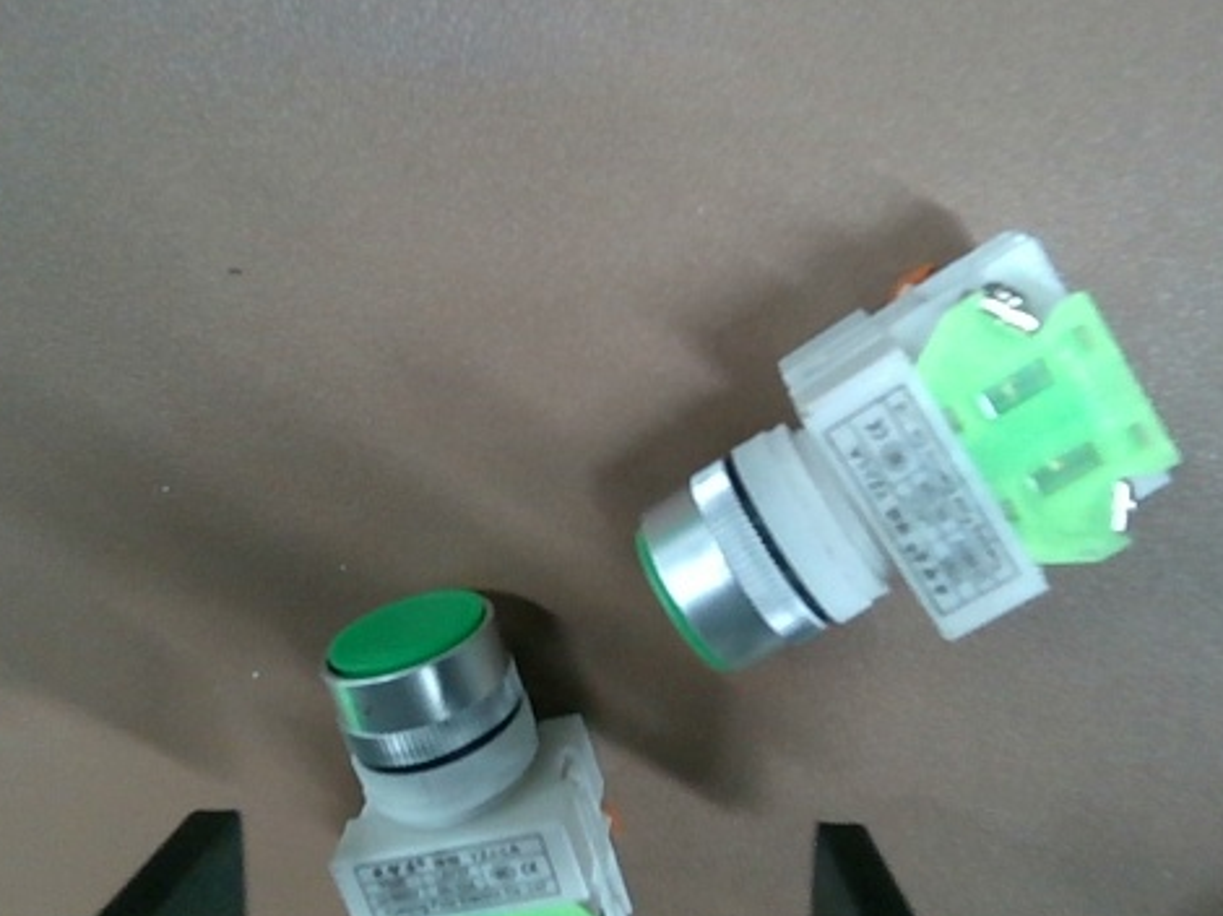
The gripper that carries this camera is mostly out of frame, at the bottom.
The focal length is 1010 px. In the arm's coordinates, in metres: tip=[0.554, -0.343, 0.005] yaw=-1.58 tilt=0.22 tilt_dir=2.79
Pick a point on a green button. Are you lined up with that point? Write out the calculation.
Green button: at (409, 633)
Spot straight below the gripper: (530, 884)
Error right in the picture ≈ -0.015 m
Error up in the picture ≈ 0.046 m
Picture right, in the arm's axes = (cos(yaw), sin(yaw)) = (cos(-1.58), sin(-1.58)) = (-0.009, -1.000)
Picture up, in the arm's axes = (-sin(yaw), cos(yaw)) = (1.000, -0.009)
Move = error right × picture right + error up × picture up = -0.015 × (-0.009, -1.000) + 0.046 × (1.000, -0.009) = (0.046, 0.015) m
Target = tip + move = (0.554, -0.343) + (0.046, 0.015) = (0.600, -0.328) m
Length of the move = √(0.046² + 0.015²) = 0.048 m
Lined up (within 0.02 m)? 0.048 ≥ 0.02, so no
